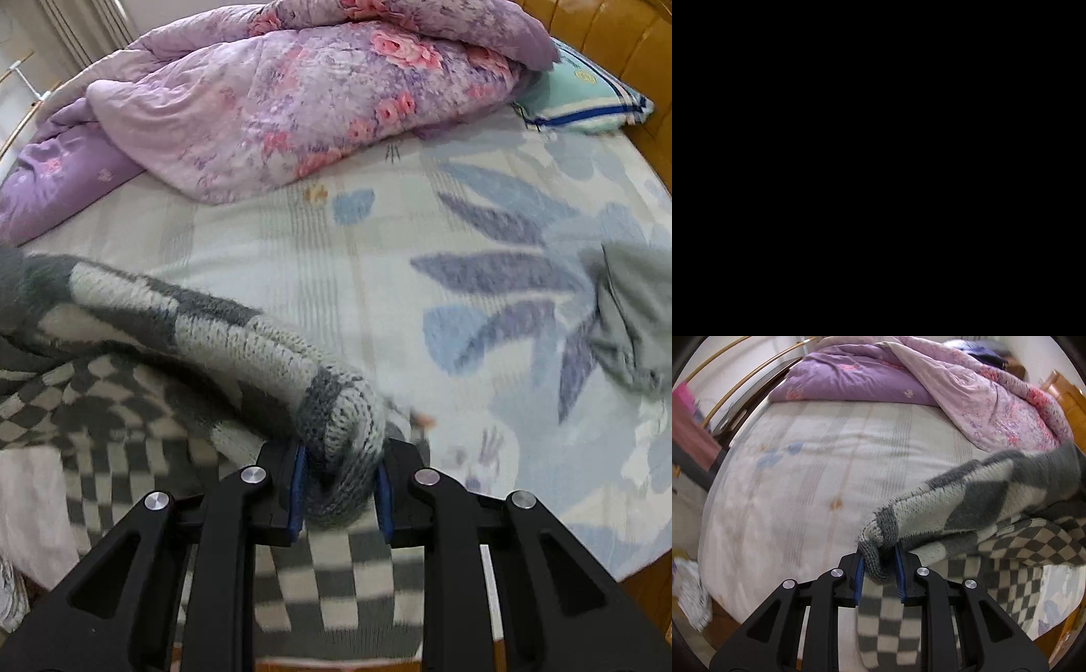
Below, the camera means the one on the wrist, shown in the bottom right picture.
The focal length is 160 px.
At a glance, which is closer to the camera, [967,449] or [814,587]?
[814,587]

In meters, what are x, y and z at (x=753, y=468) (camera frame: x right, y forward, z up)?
(-0.419, 0.398, 0.112)

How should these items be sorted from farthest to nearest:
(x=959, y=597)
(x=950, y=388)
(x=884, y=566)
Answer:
(x=950, y=388) > (x=884, y=566) > (x=959, y=597)

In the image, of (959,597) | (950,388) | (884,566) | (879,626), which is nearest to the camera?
(959,597)

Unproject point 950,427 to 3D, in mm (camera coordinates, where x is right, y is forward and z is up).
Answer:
(249, 471, 260)

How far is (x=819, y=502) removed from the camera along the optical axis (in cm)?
36.7

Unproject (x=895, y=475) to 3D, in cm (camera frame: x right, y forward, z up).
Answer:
(3.9, 38.4, 6.6)

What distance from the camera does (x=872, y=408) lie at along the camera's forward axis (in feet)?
1.645

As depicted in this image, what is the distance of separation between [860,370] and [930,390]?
0.311m

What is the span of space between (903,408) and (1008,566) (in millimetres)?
611

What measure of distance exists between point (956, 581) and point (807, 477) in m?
0.444

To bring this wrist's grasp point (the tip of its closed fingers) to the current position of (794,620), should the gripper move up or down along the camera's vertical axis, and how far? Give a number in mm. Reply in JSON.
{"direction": "down", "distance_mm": 18}

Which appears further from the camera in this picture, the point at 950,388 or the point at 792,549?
the point at 950,388

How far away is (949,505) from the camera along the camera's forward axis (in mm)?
103

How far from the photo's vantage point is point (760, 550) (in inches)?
12.50

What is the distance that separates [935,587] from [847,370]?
767 mm

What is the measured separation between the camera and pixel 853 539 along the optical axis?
13.17 inches

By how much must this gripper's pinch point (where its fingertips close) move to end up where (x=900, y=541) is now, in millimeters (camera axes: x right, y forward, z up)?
(14, -28, 9)

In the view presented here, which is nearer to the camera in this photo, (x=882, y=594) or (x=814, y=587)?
(x=814, y=587)

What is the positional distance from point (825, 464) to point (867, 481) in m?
0.129

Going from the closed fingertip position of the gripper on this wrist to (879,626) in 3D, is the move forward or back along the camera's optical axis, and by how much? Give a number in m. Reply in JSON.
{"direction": "forward", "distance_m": 0.122}

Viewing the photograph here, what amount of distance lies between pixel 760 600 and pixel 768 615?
399 mm

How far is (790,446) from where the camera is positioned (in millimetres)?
432

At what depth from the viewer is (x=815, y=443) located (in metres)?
0.436

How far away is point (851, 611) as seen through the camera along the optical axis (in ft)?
0.893

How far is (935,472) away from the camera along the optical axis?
387 mm

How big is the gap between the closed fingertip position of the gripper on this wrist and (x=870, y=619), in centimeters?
24.3
